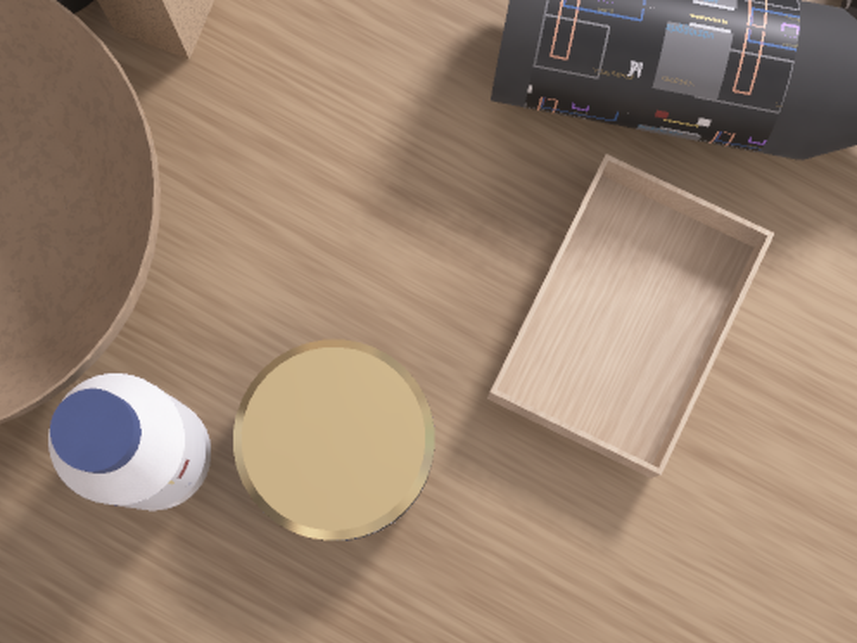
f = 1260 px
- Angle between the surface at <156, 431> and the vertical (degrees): 29°
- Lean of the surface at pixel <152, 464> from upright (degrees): 29°
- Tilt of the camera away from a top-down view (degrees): 10°
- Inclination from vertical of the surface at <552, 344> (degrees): 90°
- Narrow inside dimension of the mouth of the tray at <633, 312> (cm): 7.6 centimeters
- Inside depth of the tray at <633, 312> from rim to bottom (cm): 2.2 centimeters
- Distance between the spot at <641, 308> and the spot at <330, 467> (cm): 15.9 centimeters
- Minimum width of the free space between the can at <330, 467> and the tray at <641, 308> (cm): 2.7 centimeters
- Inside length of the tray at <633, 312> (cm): 11.2 centimeters
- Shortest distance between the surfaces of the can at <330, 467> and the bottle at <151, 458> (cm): 1.4 centimeters
